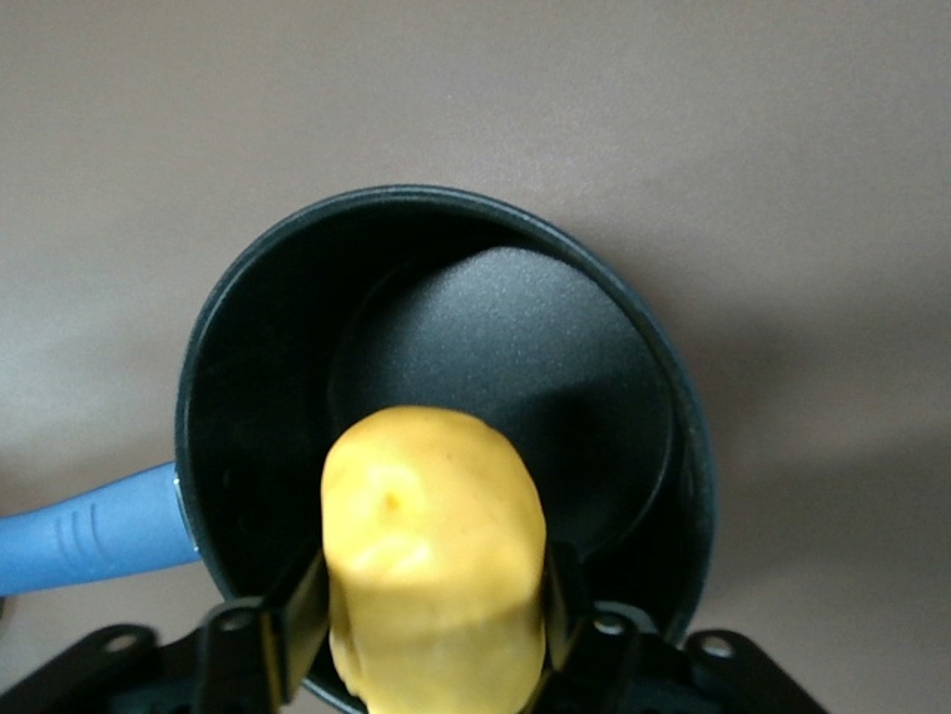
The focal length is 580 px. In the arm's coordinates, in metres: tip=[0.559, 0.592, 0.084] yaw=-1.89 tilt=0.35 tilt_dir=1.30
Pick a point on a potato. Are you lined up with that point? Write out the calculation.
Potato: at (433, 557)
Where the gripper would land: (441, 568)
Gap right in the image ≈ 0.010 m
Gap up in the image ≈ 0.018 m
Image right, in the arm's axes = (cos(yaw), sin(yaw)) = (cos(-1.89), sin(-1.89)) = (-0.314, -0.949)
Image up, in the arm's axes = (-sin(yaw), cos(yaw)) = (0.949, -0.314)
Move = gap right · image right + gap up · image up = 0.010 · (-0.314, -0.949) + 0.018 · (0.949, -0.314) = (0.014, -0.015) m
Goal = tip + move = (0.559, 0.592) + (0.014, -0.015) = (0.573, 0.577) m
Length of the move = √(0.014² + (-0.015)²) = 0.021 m
Lined up (within 0.02 m)? 0.021 ≥ 0.02, so no
